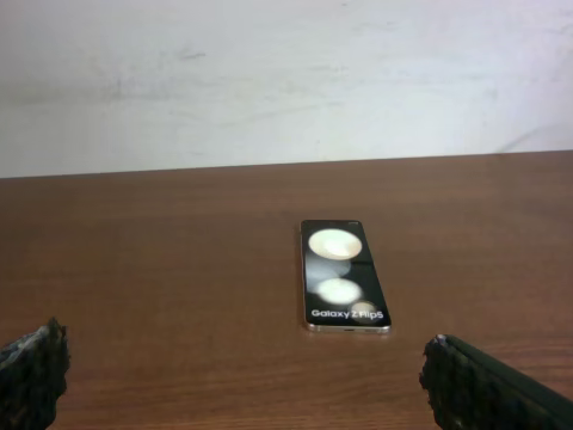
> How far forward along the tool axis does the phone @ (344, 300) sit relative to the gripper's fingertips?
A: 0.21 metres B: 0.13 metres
A
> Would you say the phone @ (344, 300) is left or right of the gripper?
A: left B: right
B
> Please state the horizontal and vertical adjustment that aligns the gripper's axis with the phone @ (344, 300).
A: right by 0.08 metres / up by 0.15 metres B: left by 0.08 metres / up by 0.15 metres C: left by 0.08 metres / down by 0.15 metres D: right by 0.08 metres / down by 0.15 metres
D
